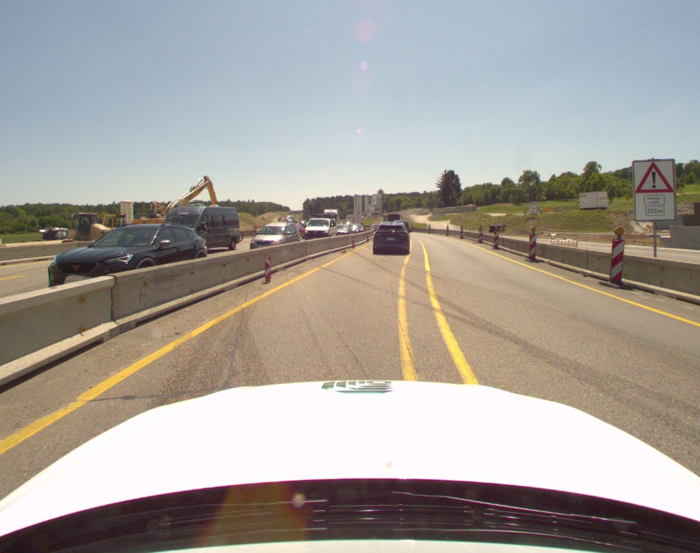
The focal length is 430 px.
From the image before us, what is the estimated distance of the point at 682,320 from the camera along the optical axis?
6.79 meters

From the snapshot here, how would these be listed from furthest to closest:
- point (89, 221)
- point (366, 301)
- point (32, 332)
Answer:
point (89, 221) → point (366, 301) → point (32, 332)

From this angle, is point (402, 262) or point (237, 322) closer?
point (237, 322)

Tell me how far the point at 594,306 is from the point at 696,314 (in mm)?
1508

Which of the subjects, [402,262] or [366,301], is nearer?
[366,301]

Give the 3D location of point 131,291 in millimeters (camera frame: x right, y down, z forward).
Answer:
(-3209, 200, 6384)

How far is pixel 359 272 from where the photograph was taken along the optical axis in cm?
1312

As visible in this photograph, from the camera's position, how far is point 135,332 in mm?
6099

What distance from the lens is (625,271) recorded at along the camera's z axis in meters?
11.1

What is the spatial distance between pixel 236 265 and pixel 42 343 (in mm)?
5844

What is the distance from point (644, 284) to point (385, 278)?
6184 mm

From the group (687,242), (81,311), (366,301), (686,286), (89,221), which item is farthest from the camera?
(687,242)

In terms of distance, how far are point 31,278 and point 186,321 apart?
10.3m

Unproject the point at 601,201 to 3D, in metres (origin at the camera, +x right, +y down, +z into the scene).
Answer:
(45.11, -13.27, 75.74)

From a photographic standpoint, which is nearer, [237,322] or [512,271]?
[237,322]

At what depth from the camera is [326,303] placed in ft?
26.9

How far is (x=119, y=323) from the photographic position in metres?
6.09

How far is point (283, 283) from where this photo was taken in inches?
429

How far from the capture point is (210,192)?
169 ft

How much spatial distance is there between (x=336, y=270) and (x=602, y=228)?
70.6m

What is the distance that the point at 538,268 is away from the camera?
598 inches

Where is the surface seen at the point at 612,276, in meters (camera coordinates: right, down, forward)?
(6.39, -0.03, 10.52)

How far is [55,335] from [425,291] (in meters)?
6.85
